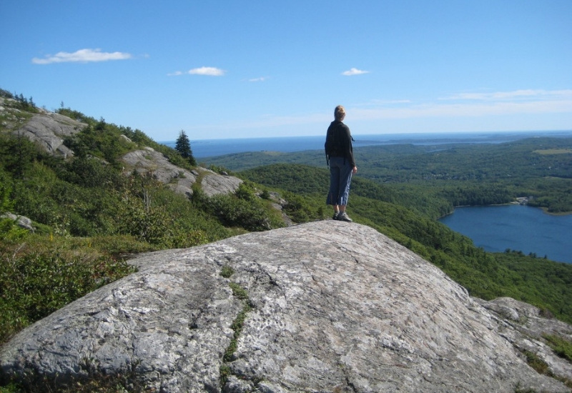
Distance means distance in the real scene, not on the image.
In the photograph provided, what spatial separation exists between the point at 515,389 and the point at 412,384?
6.29 ft

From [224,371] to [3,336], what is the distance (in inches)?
112

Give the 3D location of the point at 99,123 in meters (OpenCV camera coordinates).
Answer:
(-18.28, -7.12, 36.66)

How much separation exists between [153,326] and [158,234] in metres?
7.75

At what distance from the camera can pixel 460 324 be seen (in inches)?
243

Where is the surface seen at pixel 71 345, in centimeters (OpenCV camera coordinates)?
(-236, 164, 410)

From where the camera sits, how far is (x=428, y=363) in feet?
15.8

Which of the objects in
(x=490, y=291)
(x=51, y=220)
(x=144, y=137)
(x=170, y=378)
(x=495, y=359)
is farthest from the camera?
(x=490, y=291)

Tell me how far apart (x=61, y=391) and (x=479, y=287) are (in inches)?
2307

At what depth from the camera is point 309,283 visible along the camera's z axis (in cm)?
560

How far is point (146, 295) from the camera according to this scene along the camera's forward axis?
4.82 meters

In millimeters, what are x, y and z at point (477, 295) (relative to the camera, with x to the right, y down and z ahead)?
(23396, 12114, 45688)

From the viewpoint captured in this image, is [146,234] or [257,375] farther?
[146,234]

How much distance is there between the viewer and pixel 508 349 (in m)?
6.20

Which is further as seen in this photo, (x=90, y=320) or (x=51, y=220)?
(x=51, y=220)

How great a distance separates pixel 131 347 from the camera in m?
4.11

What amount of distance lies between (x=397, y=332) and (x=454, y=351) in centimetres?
92

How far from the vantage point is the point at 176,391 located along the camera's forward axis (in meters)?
3.89

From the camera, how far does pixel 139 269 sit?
6672mm

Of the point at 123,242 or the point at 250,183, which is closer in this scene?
the point at 123,242

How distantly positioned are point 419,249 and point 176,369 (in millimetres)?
65130

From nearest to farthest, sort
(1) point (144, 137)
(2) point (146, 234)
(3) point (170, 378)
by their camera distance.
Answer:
(3) point (170, 378) → (2) point (146, 234) → (1) point (144, 137)

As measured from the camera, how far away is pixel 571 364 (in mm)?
6570
